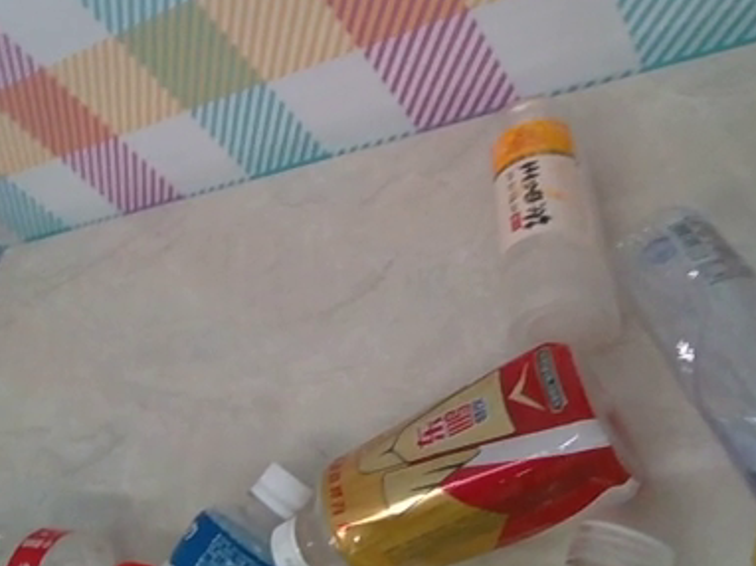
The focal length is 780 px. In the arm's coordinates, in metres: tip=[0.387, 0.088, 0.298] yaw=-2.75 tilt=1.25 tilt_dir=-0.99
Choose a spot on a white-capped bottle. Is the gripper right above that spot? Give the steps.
White-capped bottle: pixel (557, 278)
Going straight down, the gripper lands: below the picture
Offset right in the picture ≈ -0.019 m
Offset up in the picture ≈ 0.211 m
Picture right, in the arm's axes = (cos(yaw), sin(yaw)) = (cos(-2.75), sin(-2.75)) = (-0.924, -0.382)
Picture up, in the arm's axes = (-sin(yaw), cos(yaw)) = (0.382, -0.924)
Move = offset right · picture right + offset up · picture up = -0.019 · (-0.924, -0.382) + 0.211 · (0.382, -0.924) = (0.098, -0.188) m
Goal = tip + move = (0.387, 0.088) + (0.098, -0.188) = (0.485, -0.100) m
Distance to move = √(0.098² + (-0.188)²) = 0.212 m
Lined up (within 0.02 m)? 0.212 ≥ 0.02, so no
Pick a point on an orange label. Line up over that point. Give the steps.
Orange label: pixel (545, 135)
Going straight down, the gripper lands: below the picture
Offset right in the picture ≈ -0.006 m
Offset up in the picture ≈ 0.308 m
Picture right, in the arm's axes = (cos(yaw), sin(yaw)) = (cos(-2.75), sin(-2.75)) = (-0.924, -0.382)
Picture up, in the arm's axes = (-sin(yaw), cos(yaw)) = (0.382, -0.924)
Move = offset right · picture right + offset up · picture up = -0.006 · (-0.924, -0.382) + 0.308 · (0.382, -0.924) = (0.123, -0.282) m
Goal = tip + move = (0.387, 0.088) + (0.123, -0.282) = (0.510, -0.194) m
Distance to move = √(0.123² + (-0.282)²) = 0.308 m
Lined up already (within 0.02 m)? 0.308 ≥ 0.02, so no
